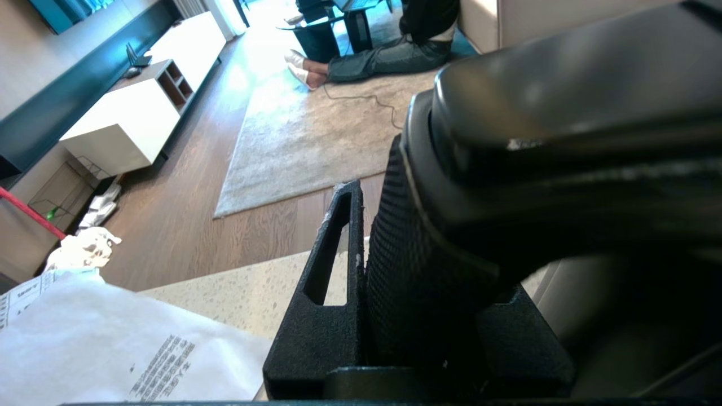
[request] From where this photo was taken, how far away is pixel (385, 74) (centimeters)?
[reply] About 240.5 centimeters.
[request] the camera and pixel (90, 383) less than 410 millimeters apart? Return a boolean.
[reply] true
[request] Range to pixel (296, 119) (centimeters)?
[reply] Its depth is about 232.8 centimeters.
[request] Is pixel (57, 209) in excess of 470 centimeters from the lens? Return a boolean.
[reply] false
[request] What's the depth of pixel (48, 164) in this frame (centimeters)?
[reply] Depth: 203.8 centimeters.
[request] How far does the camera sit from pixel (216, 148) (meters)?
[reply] That's 2.378 meters.
